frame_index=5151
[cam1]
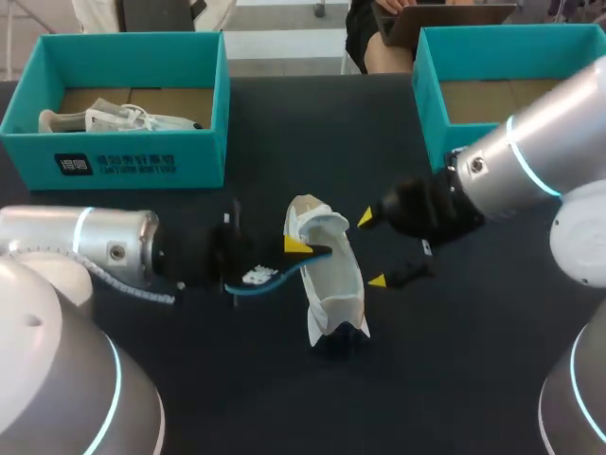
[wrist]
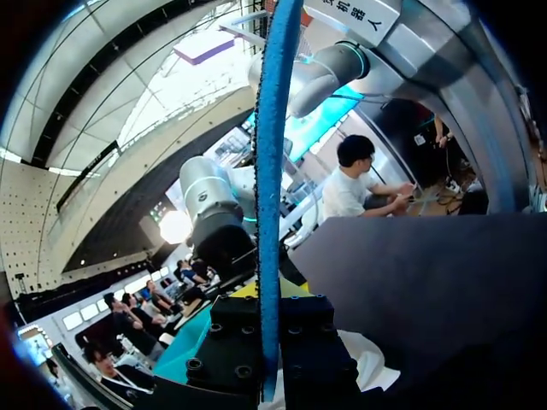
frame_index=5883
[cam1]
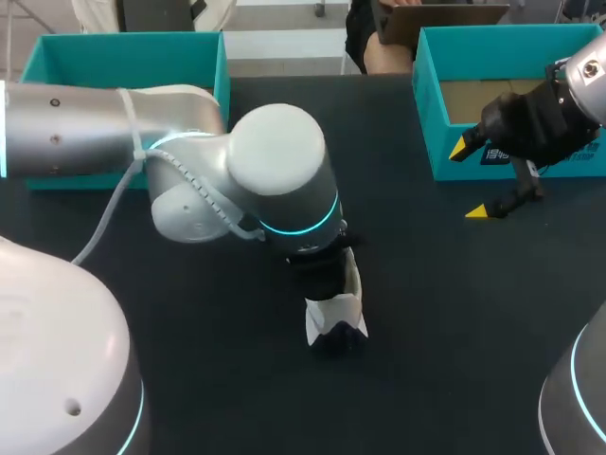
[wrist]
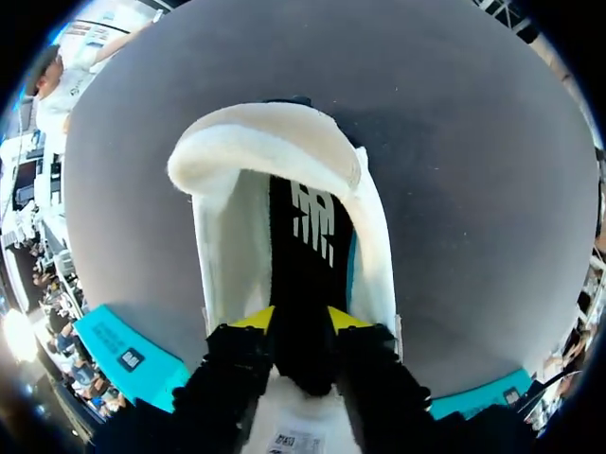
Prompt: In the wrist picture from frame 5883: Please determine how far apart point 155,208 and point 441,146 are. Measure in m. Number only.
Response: 0.30

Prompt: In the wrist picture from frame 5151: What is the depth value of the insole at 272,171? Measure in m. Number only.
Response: 0.05

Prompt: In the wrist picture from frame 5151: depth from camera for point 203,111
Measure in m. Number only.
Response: 4.88

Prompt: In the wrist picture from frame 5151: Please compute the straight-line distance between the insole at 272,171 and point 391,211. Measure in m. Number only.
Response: 1.18

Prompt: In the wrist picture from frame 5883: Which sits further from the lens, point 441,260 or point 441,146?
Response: point 441,260

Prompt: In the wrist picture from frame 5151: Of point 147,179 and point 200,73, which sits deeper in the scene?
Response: point 147,179

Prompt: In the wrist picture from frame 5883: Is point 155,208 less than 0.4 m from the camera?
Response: yes

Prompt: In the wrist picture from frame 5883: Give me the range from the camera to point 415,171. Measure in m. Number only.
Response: 0.13

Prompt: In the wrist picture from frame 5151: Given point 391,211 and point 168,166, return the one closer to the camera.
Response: point 391,211

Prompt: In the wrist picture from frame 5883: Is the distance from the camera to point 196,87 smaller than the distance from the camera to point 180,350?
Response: yes

